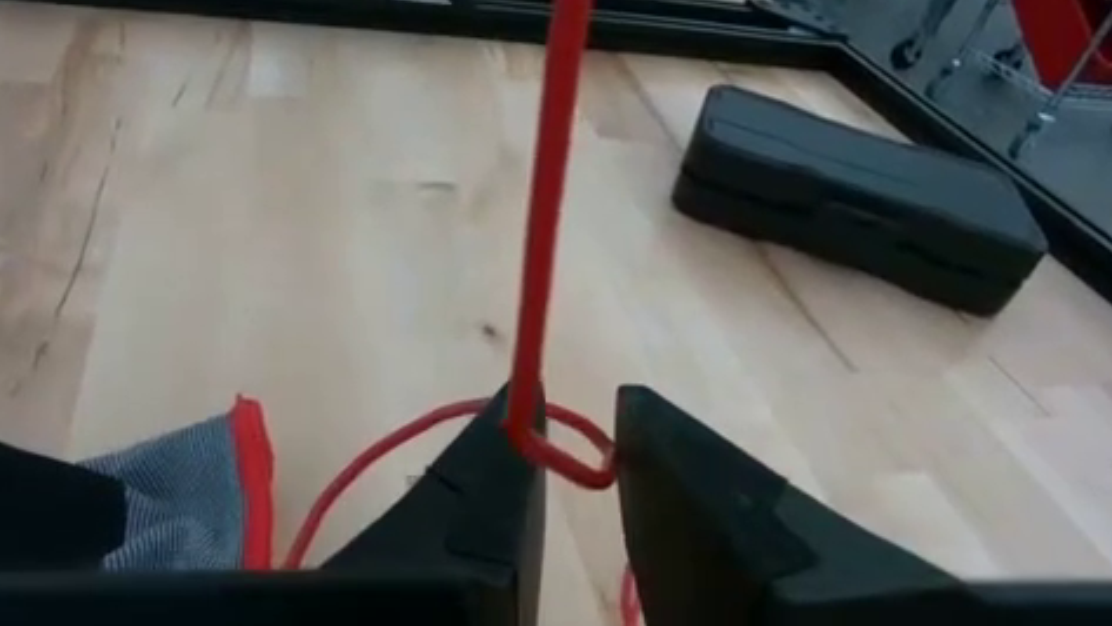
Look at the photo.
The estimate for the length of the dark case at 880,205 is 15.4 cm.
